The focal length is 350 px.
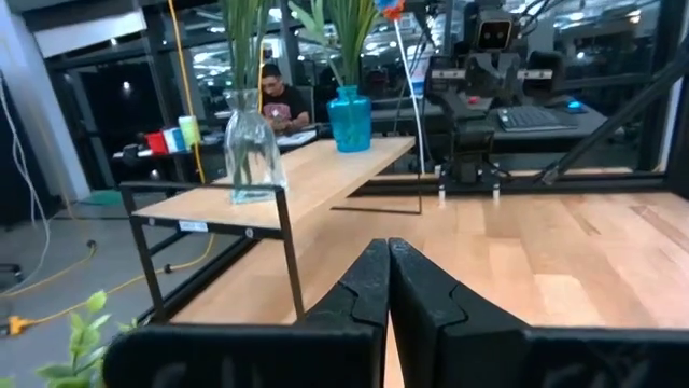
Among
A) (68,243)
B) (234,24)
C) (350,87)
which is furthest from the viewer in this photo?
(68,243)

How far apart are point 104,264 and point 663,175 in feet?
10.490

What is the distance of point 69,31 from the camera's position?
3.549 m

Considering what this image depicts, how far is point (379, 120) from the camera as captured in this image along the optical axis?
1.128 metres

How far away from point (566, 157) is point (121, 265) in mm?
2937

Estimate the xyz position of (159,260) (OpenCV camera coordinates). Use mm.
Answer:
(-1407, 469, 2594)

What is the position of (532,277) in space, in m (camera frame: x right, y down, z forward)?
(0.232, 0.100, 0.435)

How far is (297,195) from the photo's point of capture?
375 mm

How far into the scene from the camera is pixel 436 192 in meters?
0.759

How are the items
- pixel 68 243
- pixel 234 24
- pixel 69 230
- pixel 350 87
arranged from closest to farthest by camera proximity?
pixel 234 24
pixel 350 87
pixel 68 243
pixel 69 230

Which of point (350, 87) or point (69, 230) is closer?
point (350, 87)

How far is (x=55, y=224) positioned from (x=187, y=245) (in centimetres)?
207.7

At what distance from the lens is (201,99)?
3566 millimetres

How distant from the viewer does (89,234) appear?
331.5 centimetres

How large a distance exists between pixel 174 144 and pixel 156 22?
77.13 inches

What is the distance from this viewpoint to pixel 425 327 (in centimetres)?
6.8

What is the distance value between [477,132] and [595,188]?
0.251 m

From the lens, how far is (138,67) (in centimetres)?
354.8

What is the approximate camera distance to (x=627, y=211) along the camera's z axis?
0.578 metres

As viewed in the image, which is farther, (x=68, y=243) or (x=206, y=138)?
(x=68, y=243)

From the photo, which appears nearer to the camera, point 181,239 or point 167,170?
point 167,170

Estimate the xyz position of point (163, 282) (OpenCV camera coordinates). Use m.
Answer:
(-1.206, 0.557, 2.263)

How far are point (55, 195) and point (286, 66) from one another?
2.930m
